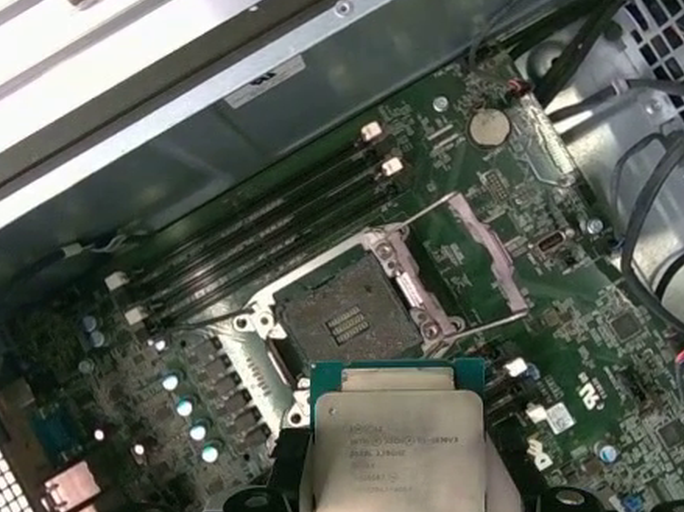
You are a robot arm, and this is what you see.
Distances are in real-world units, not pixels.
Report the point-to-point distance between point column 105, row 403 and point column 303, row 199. around 14.7 cm
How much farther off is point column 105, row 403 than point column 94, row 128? around 15.3 cm
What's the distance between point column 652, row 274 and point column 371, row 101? around 17.4 cm
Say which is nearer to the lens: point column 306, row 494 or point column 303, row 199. point column 306, row 494
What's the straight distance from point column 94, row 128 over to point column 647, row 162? around 27.8 cm
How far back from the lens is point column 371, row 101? around 31.4 cm
